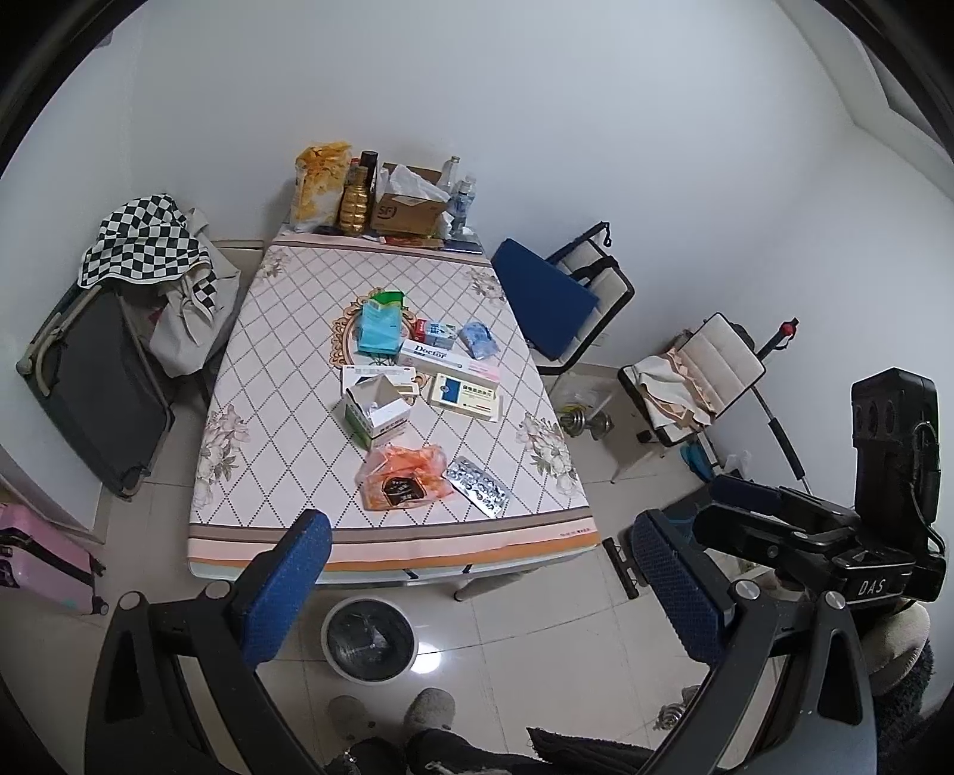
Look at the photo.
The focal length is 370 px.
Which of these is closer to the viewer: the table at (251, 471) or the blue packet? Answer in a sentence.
Of the table and the blue packet, the camera is closer to the table.

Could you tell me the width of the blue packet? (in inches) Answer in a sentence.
For the blue packet, the width is 3.7 inches.

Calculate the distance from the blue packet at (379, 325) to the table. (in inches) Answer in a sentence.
Going straight from the blue packet to the table covers 15.0 inches.

